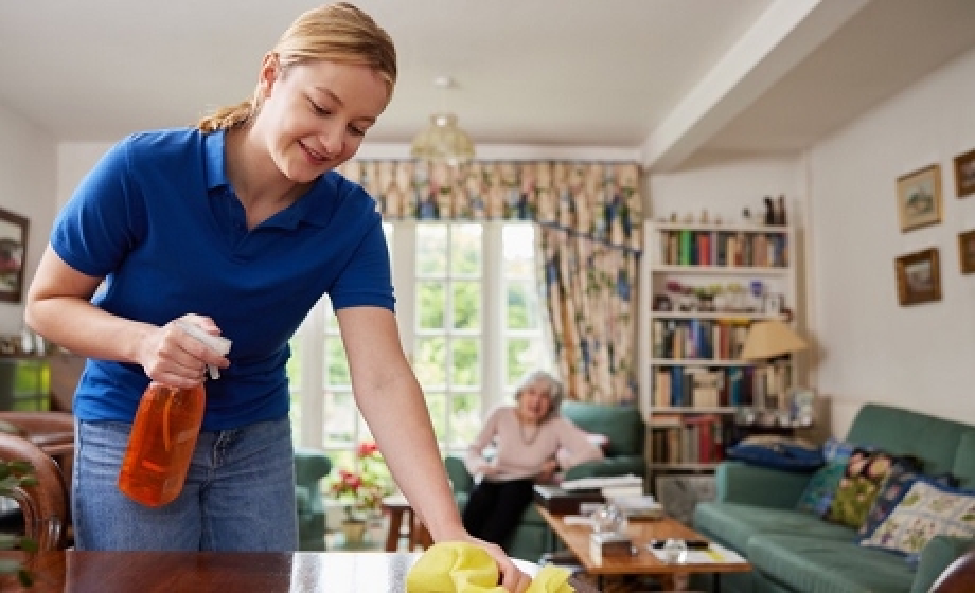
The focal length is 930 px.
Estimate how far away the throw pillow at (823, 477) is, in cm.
440.2
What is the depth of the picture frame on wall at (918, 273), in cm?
456.2
